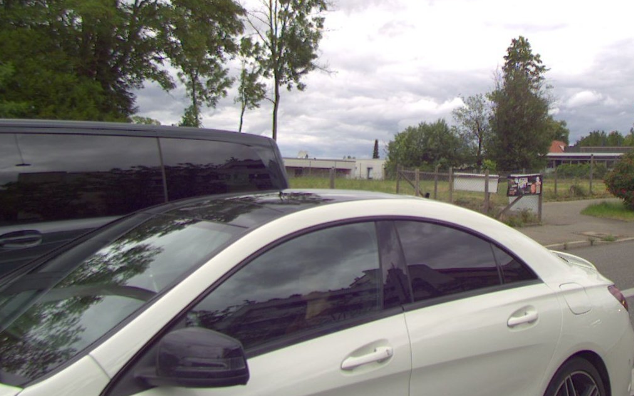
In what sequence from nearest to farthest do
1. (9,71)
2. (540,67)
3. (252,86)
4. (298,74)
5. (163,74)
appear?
1. (9,71)
2. (163,74)
3. (298,74)
4. (252,86)
5. (540,67)

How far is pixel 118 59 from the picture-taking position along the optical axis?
27.3m

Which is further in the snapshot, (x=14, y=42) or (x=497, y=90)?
(x=497, y=90)

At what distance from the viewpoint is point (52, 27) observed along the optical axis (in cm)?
2462

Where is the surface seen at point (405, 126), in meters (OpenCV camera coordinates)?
(8.29, -6.49, 57.31)

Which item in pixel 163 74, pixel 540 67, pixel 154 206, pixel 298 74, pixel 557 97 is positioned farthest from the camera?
pixel 540 67

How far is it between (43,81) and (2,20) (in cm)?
292

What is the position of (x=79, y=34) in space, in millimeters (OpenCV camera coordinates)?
(-9713, -6500, 26248)

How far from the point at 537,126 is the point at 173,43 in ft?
134

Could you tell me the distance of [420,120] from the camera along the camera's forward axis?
56.8 metres

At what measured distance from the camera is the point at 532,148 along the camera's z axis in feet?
196

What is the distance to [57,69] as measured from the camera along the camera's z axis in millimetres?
23752

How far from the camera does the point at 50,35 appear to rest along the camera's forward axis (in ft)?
84.0

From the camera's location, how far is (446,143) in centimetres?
5652

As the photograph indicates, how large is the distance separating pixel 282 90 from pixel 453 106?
32.8 meters

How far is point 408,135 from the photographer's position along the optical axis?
57152 millimetres

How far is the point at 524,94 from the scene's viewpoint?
211ft

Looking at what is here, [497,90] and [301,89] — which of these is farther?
[497,90]

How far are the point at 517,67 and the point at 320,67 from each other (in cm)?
2876

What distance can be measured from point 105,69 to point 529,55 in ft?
159

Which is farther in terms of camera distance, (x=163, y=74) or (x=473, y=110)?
(x=473, y=110)

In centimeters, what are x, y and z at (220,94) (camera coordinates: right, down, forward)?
(-615, -649, 4067)

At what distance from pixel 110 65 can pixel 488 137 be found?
4038cm
